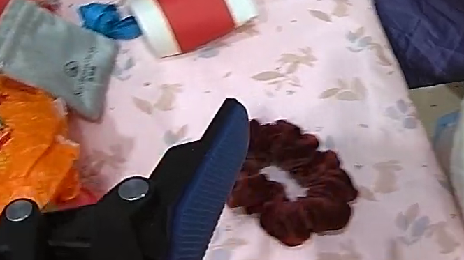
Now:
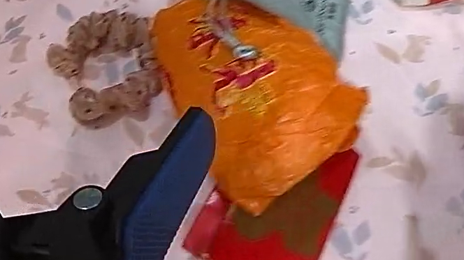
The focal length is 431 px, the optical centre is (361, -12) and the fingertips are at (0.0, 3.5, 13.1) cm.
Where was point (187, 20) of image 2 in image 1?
out of view
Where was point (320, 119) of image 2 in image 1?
[35, 174]
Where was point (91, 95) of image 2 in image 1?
out of view
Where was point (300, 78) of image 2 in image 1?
[24, 142]
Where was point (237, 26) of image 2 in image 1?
[0, 101]
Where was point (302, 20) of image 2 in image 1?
[58, 87]
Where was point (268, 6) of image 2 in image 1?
[28, 80]
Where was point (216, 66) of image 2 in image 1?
out of view
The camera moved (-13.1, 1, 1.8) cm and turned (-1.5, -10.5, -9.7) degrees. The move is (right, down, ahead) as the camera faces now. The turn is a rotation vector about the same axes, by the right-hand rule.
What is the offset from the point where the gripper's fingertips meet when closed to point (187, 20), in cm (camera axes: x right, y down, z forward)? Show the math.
Same point in image 1: out of view, so can't triangulate
Depth ≈ 22.0 cm
Right of the camera ≈ -9.4 cm
Down from the camera ≈ 1.8 cm
From the fingertips = (right, down, depth) - fingertips = (-9.4, 1.8, 22.0) - (0.0, 3.5, 13.1) = (-9.4, -1.7, 8.9) cm
Would closing now pinch that exact spot? no
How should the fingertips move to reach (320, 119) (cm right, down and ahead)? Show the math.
Same point in image 1: (35, 174)
Lens distortion: too large to triangulate
Depth ≈ 16.8 cm
Right of the camera ≈ -1.7 cm
Down from the camera ≈ 5.3 cm
From the fingertips = (right, down, depth) - fingertips = (-1.7, 5.3, 16.8) - (0.0, 3.5, 13.1) = (-1.7, 1.8, 3.7) cm
Would closing now pinch that exact spot? no
